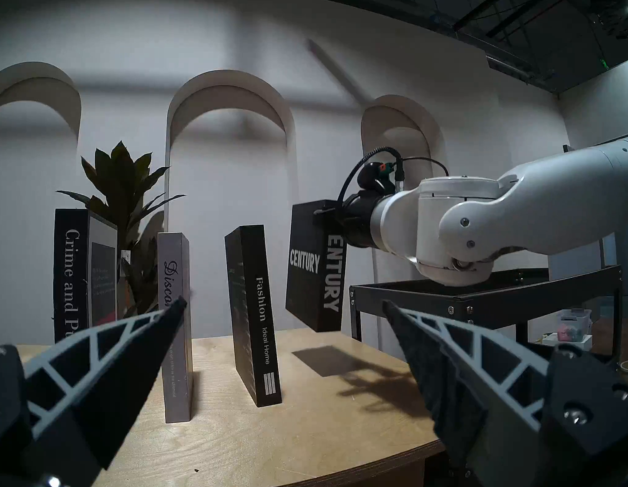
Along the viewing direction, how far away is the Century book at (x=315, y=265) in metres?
0.49 metres.

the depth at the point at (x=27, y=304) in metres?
1.37 metres.

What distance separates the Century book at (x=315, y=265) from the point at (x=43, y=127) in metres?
2.05 metres.

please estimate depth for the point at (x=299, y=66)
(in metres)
1.95 metres.

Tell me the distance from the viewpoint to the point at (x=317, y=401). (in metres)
0.41 metres.

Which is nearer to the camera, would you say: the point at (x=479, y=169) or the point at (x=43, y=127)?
The point at (x=43, y=127).

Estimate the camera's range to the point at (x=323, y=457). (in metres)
0.29 metres.

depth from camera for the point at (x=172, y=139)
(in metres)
1.78 metres.

